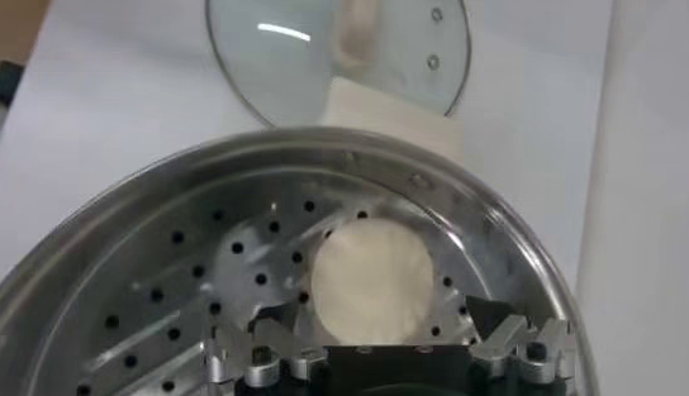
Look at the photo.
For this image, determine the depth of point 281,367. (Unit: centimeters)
15.3 cm.

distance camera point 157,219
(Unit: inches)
10.0 in.

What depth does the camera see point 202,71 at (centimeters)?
41.0 cm.

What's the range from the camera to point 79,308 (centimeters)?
21.6 cm.

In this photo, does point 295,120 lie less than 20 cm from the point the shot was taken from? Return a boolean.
False

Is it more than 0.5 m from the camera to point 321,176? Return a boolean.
False

